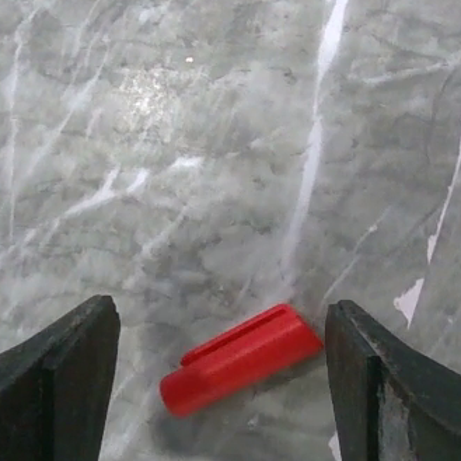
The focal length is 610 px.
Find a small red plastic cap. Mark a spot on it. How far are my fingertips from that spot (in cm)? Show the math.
Where the fingertips would meet: at (221, 316), depth ≈ 14.9 cm
Small red plastic cap: at (272, 341), depth ≈ 14.9 cm
Ahead = object depth - fingertip depth = 14.9 - 14.9 = 0.0 cm
Right of the fingertips ≈ 1.2 cm
Down from the fingertips ≈ 0.6 cm
Straight-line distance = √(ahead² + right² + down²) = √(0.0² + 1.2² + 0.6²) = 1.3 cm
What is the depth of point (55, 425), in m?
0.102
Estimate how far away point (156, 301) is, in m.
0.165
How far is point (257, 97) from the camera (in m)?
0.163
